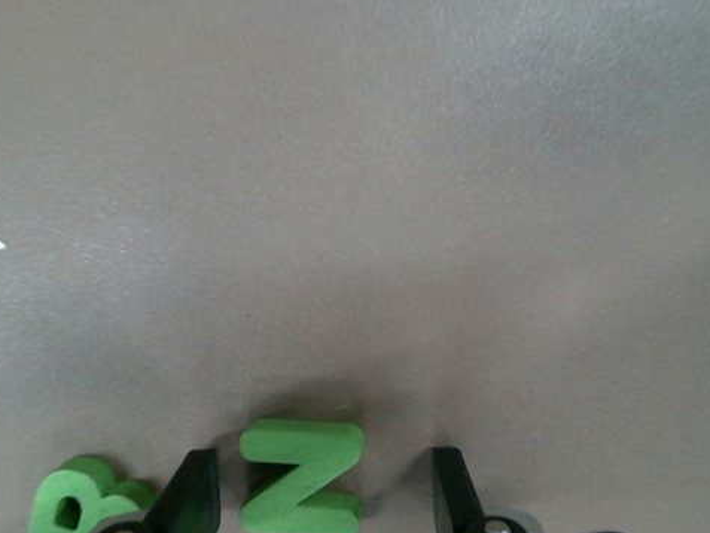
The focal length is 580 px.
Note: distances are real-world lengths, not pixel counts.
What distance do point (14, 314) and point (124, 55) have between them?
7.6 cm

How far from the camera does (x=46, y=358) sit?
158 millimetres

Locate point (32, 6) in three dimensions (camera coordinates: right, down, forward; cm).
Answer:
(-8.2, -6.6, 14.6)

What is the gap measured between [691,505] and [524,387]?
0.056m

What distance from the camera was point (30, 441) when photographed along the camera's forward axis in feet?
0.532

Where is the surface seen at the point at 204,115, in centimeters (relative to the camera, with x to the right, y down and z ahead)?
(-3.8, -3.8, 14.6)

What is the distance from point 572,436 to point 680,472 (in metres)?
0.030

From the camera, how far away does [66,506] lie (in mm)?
159

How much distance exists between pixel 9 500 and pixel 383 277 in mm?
125

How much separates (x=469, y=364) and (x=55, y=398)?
11.4 centimetres

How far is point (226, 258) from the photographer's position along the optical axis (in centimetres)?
15.1

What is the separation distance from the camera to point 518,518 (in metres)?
0.153

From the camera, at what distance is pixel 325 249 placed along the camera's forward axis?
0.488 ft

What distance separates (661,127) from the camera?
139mm

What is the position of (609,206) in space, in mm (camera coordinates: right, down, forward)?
(63, -15, 142)

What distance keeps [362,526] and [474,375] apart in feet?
0.173

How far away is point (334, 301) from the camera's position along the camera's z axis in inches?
5.92

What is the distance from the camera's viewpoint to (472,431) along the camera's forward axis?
0.153 meters
